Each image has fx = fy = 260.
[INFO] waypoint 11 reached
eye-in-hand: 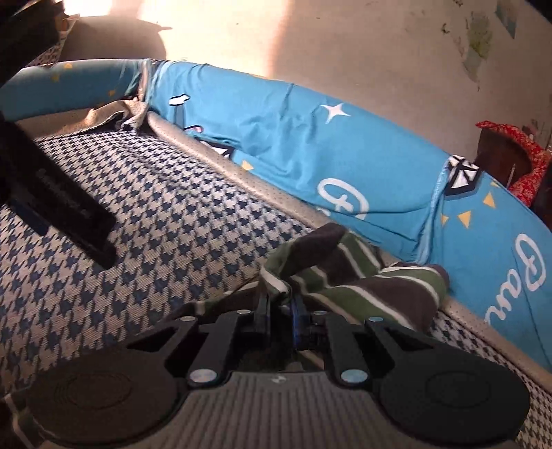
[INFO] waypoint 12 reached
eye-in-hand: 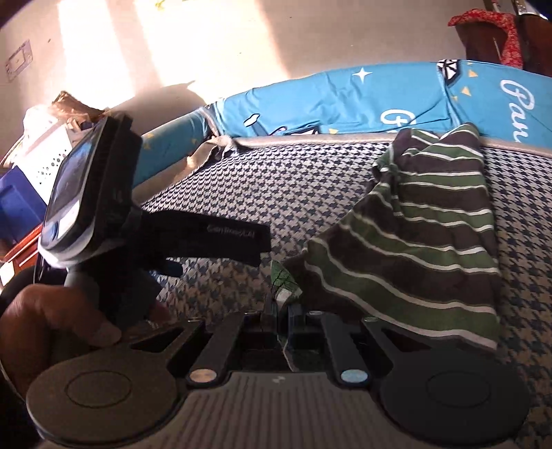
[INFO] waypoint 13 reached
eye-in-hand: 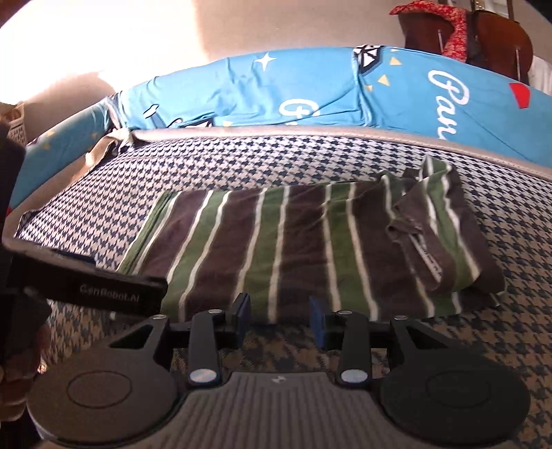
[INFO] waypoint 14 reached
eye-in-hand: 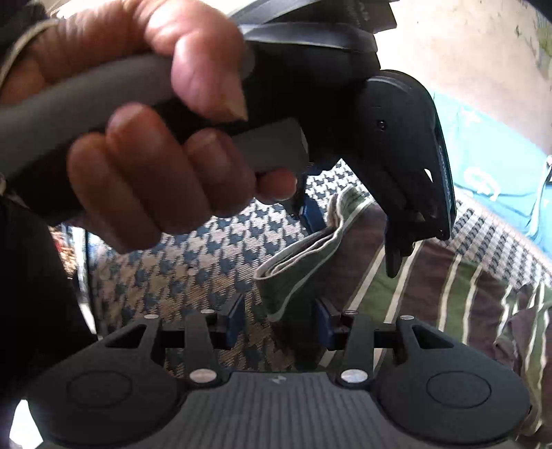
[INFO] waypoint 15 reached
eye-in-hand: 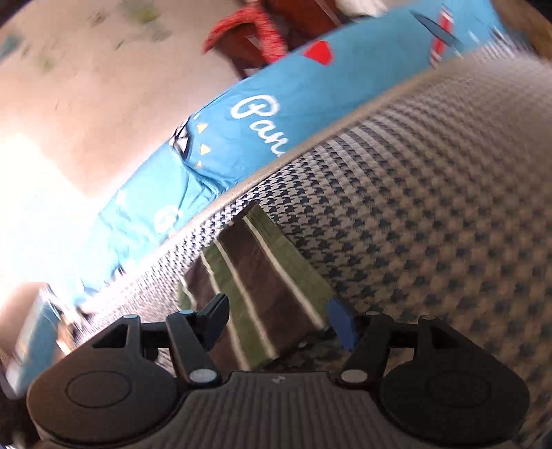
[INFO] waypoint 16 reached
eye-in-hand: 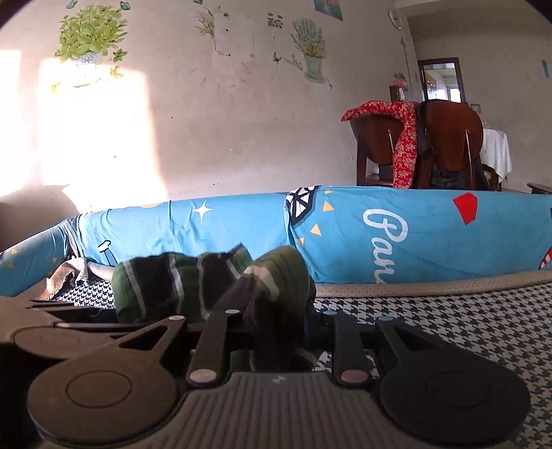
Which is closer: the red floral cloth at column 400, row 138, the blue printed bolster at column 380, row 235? the blue printed bolster
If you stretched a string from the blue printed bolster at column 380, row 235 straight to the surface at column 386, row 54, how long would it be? 227.2 centimetres
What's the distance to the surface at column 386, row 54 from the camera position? 173.8 centimetres
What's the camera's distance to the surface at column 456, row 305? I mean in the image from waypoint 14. 18.6 centimetres
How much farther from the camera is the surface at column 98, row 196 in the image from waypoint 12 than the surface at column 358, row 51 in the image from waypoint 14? 3.7 centimetres
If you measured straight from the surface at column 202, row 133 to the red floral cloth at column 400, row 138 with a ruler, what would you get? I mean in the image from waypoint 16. 92.8 centimetres
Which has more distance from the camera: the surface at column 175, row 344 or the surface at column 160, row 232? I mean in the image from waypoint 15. the surface at column 160, row 232
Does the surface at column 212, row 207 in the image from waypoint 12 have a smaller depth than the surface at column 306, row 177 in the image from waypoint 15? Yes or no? no
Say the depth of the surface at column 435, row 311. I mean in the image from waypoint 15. 16.8 centimetres
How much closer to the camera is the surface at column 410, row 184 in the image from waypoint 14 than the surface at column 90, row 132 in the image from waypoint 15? 74.7 centimetres
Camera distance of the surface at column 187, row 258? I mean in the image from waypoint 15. 42.6 centimetres
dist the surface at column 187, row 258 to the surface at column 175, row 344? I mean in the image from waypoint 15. 37.6 centimetres
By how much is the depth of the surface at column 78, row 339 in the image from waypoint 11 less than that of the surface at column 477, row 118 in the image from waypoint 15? 11.7 centimetres
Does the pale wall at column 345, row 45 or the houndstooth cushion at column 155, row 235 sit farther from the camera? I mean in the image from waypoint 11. the pale wall
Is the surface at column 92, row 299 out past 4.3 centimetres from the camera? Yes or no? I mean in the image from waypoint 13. yes
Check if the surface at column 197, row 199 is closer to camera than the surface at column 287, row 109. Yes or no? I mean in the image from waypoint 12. yes
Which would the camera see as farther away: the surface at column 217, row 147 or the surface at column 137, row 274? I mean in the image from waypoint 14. the surface at column 137, row 274
